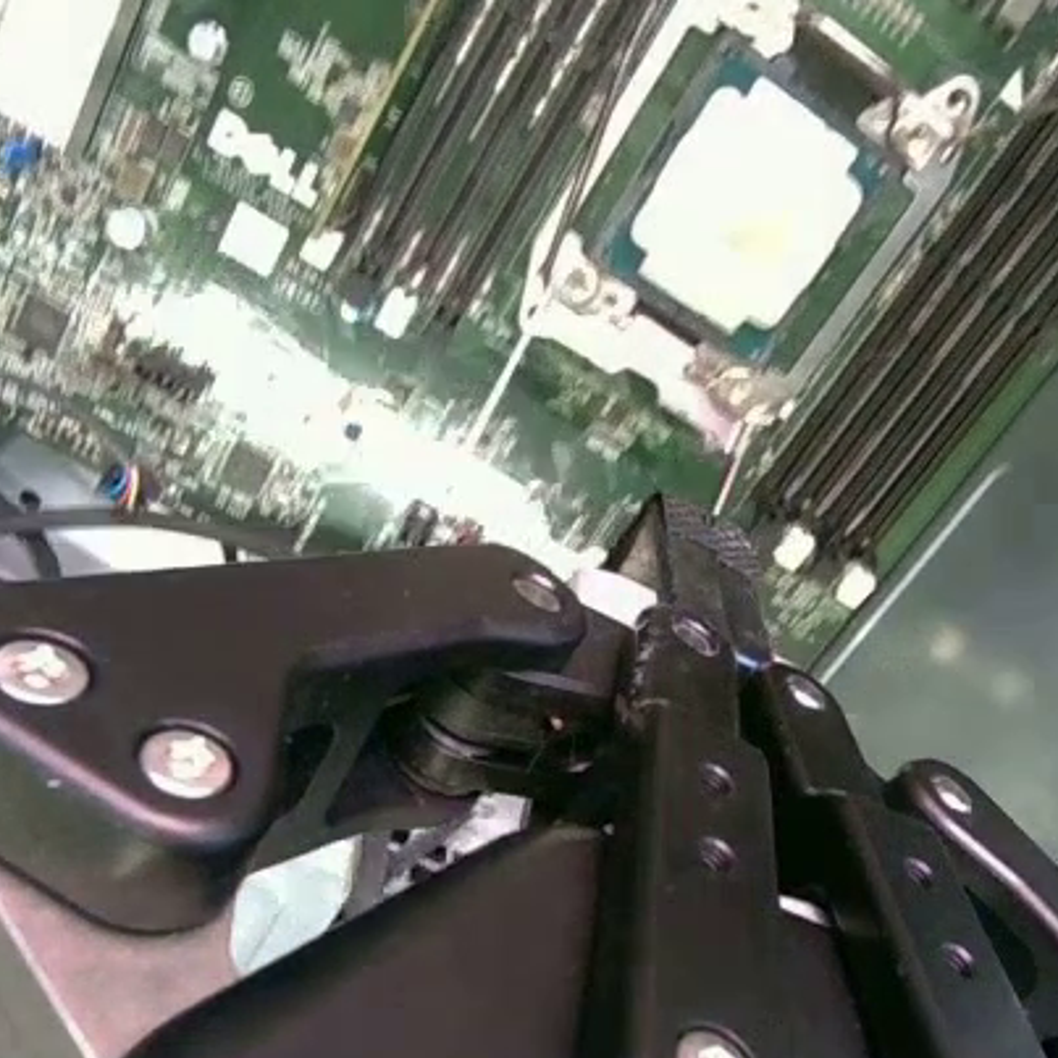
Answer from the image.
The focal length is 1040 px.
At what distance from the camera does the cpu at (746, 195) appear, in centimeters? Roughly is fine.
About 24 cm from the camera.
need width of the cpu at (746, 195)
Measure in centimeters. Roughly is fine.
Just about 4 cm.
